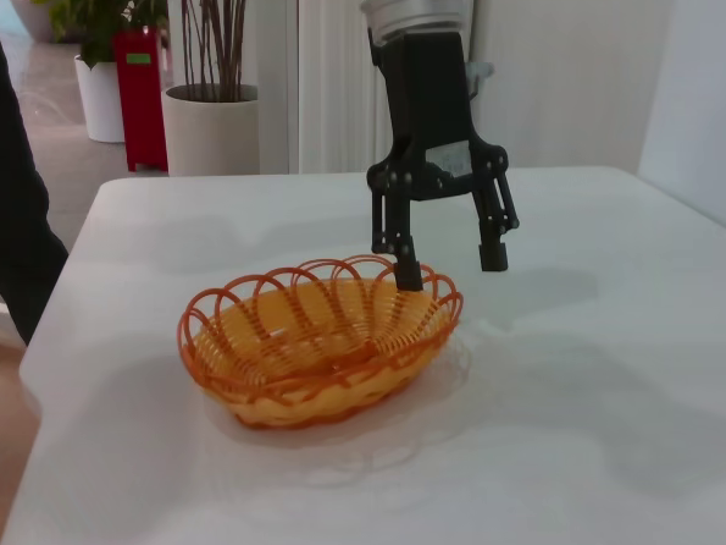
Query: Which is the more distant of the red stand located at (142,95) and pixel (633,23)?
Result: red stand located at (142,95)
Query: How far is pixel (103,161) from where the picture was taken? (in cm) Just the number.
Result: 325.0
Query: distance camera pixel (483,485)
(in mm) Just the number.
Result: 362
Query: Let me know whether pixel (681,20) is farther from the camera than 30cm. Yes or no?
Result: yes
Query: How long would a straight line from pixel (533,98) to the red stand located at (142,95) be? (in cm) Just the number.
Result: 213.1
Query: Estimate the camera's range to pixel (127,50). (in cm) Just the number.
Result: 298.6
